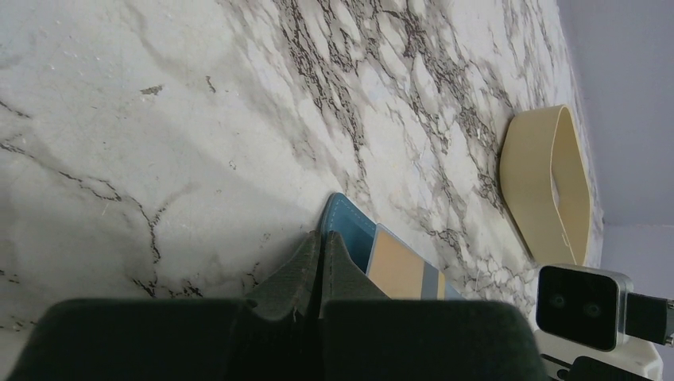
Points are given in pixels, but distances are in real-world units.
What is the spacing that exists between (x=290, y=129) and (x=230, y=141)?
0.028m

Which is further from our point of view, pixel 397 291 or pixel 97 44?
pixel 397 291

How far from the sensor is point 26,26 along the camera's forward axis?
85mm

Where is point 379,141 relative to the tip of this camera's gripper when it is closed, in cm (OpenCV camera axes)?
(2.8, -4.7, 3.6)

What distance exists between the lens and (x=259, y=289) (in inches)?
3.33

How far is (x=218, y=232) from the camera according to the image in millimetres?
122

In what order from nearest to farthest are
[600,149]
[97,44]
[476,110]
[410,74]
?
[97,44]
[410,74]
[476,110]
[600,149]

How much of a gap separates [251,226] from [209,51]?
0.064 m

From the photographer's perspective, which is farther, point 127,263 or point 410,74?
point 410,74

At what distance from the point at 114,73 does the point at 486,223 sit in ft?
0.902

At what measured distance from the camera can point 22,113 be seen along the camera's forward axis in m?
0.085

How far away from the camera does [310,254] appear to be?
11.3cm

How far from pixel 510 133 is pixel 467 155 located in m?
0.074

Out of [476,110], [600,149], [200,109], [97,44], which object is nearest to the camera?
[97,44]

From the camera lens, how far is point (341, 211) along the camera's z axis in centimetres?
16.2

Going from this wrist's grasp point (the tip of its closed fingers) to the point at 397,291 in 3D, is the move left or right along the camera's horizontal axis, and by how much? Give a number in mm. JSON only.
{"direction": "right", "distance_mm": 32}

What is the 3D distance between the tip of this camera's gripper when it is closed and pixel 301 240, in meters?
0.009

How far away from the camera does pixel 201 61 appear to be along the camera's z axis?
11.6 centimetres

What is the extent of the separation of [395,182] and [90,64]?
146mm

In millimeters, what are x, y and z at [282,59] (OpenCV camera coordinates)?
(-24, -55, 140)

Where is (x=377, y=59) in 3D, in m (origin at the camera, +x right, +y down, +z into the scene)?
(0.020, -0.072, 0.184)

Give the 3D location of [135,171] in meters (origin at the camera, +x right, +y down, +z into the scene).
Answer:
(-0.062, -0.007, 0.103)

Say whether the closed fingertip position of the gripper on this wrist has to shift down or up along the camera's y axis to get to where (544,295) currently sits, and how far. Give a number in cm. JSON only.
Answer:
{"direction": "down", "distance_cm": 4.4}

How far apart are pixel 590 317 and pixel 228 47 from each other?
228 mm

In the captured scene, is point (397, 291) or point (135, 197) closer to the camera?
point (135, 197)

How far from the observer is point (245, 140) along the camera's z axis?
12.9cm

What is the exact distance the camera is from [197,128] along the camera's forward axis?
116 mm
